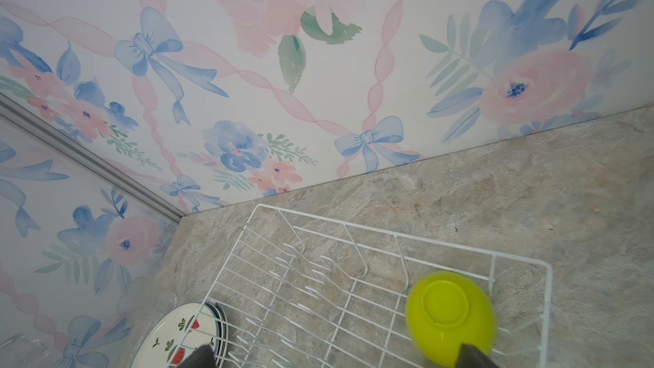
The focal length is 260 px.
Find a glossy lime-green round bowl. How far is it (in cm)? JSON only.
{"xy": [450, 315], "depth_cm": 28.9}
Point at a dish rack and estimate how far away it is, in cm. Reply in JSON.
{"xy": [314, 282], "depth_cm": 49.3}
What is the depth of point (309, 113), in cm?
49.3
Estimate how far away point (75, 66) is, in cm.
47.2
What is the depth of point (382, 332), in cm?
39.2
